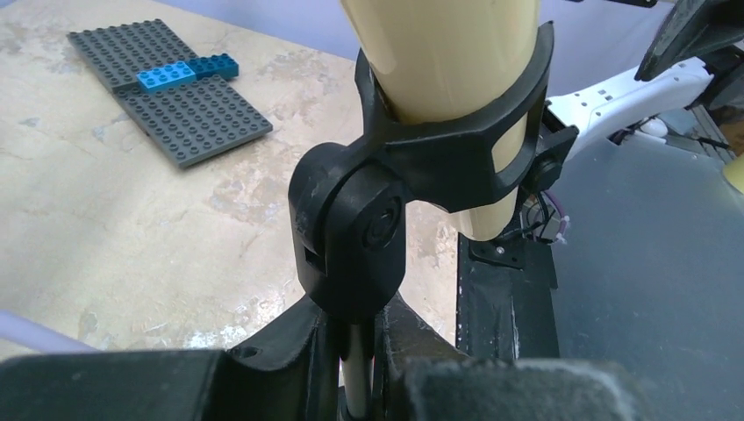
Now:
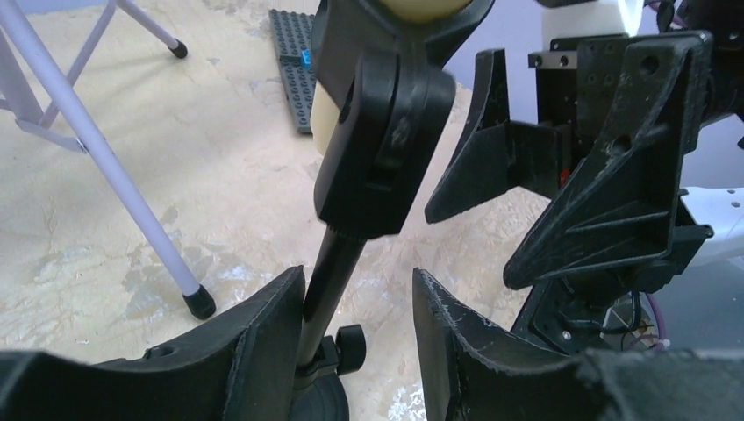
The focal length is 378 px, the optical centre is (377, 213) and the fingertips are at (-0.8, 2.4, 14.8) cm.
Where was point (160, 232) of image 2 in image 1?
[85, 349]
